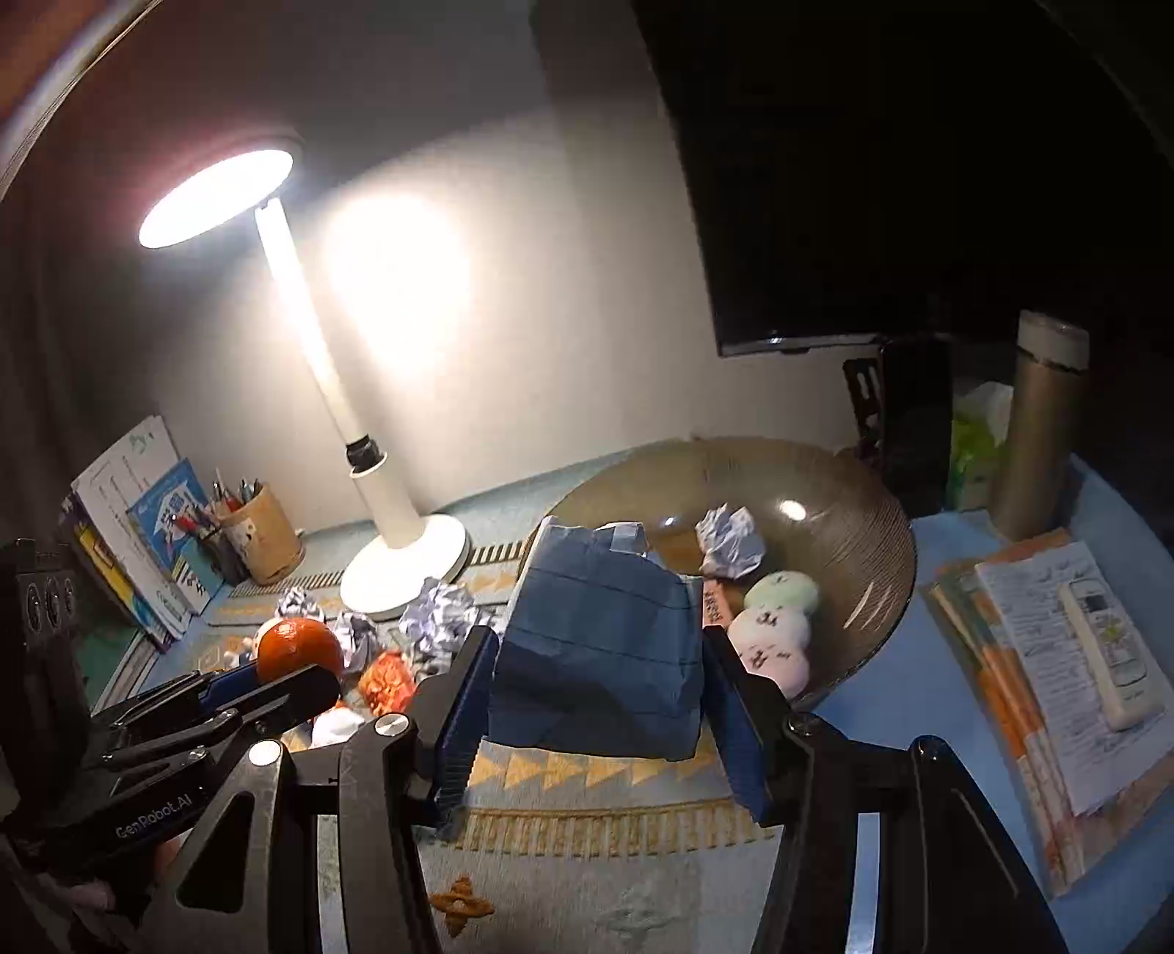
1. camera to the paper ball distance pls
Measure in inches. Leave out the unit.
13
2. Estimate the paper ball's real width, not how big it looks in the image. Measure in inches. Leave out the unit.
2
